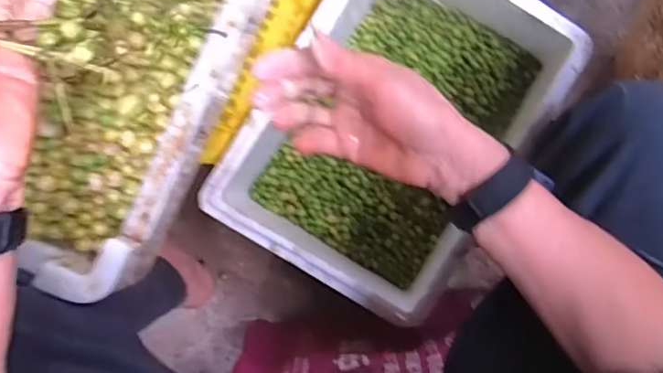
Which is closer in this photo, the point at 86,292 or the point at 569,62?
the point at 86,292

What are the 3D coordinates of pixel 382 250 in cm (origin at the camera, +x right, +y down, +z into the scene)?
(7.8, 9.1, 74.8)

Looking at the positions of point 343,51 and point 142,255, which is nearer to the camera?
point 343,51

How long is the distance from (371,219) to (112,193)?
36.1 centimetres

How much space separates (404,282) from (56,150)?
1.451ft

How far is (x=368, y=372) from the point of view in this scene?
0.610m

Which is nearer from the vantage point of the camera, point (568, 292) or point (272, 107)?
point (568, 292)

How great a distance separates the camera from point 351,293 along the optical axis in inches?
25.42

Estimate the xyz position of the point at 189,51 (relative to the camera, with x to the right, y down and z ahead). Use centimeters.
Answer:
(-12.4, -12.4, 50.3)

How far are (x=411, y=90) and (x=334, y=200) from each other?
451mm

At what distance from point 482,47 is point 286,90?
46.5 cm

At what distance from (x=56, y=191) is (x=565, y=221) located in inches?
17.10

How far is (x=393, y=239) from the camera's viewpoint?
75.3 centimetres

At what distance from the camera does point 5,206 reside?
307 mm

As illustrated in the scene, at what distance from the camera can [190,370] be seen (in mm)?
851

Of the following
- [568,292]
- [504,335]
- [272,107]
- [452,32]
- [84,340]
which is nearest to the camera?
[568,292]

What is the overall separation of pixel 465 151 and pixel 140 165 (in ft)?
1.019

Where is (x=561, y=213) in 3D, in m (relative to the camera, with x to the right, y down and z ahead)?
(0.157, 0.019, 0.332)

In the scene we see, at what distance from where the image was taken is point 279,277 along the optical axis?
84.4cm

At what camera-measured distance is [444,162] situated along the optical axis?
336mm

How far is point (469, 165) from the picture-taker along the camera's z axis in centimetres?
33.2

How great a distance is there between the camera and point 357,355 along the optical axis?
0.635 m

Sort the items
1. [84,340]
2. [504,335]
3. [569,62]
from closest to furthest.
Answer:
[504,335] → [84,340] → [569,62]
